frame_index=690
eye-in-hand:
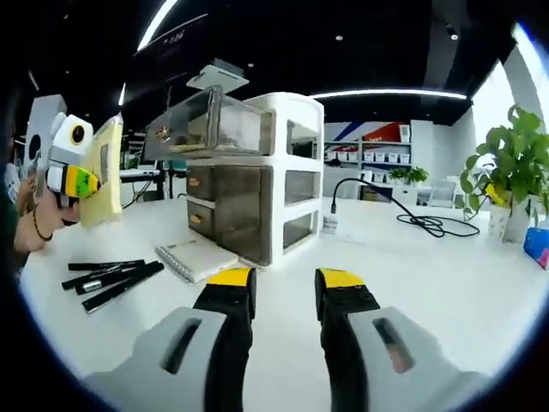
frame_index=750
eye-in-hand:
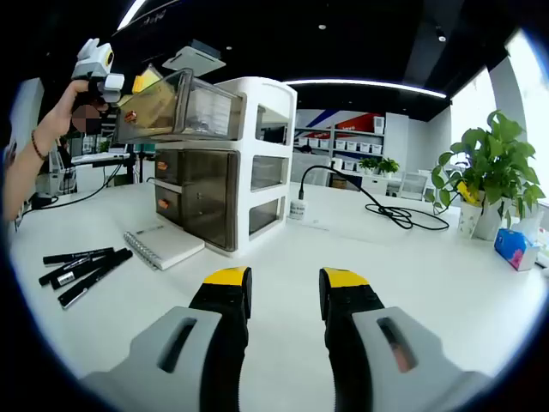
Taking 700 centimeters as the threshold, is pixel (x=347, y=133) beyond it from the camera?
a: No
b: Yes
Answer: a
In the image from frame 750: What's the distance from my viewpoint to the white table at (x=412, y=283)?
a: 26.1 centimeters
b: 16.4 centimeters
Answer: b
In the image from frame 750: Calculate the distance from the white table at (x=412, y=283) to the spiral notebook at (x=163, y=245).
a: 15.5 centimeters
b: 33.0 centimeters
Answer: b
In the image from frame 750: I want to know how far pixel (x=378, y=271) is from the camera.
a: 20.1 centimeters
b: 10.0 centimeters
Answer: a
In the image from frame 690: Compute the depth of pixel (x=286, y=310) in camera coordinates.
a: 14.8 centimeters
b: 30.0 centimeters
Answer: a
